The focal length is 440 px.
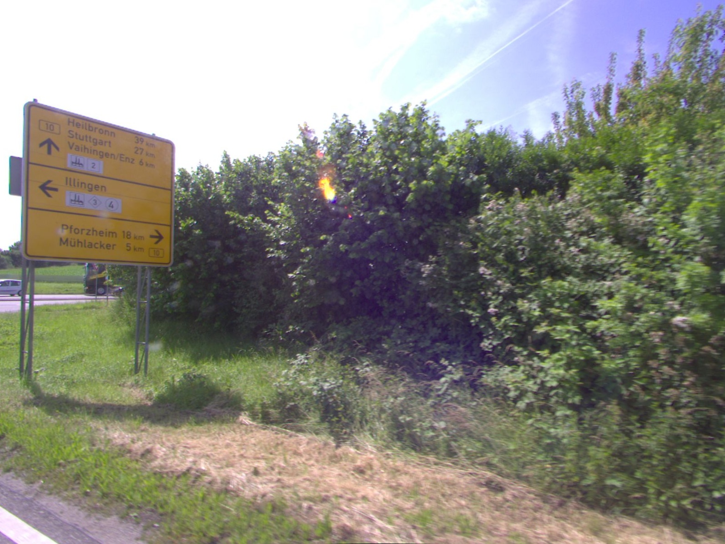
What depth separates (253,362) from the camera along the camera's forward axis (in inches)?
357

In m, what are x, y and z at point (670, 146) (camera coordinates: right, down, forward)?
(3.02, -1.18, 4.26)

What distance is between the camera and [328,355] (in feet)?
25.1

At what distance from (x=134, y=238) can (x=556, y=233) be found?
760cm

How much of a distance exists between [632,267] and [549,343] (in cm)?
144

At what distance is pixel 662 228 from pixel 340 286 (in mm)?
6402

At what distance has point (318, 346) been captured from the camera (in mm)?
8103

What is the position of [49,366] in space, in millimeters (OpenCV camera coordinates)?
(-6523, 1889, 9507)

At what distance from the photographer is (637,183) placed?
6543mm

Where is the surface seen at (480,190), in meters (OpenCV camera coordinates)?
(2.17, -1.44, 8.14)

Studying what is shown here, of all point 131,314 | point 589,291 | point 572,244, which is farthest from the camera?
point 131,314

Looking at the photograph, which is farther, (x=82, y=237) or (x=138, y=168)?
(x=138, y=168)

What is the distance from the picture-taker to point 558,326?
208 inches

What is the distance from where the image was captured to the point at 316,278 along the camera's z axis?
28.2 ft

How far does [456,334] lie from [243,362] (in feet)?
14.4

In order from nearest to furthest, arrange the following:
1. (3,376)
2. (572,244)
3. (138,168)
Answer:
(572,244) < (3,376) < (138,168)

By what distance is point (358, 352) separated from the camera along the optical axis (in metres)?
7.41

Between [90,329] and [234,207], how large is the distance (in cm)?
721

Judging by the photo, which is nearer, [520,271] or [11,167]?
[520,271]

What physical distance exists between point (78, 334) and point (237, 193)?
673cm

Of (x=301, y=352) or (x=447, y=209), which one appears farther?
(x=301, y=352)

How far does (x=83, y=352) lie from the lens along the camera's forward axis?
1073cm

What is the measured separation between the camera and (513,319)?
5812 millimetres
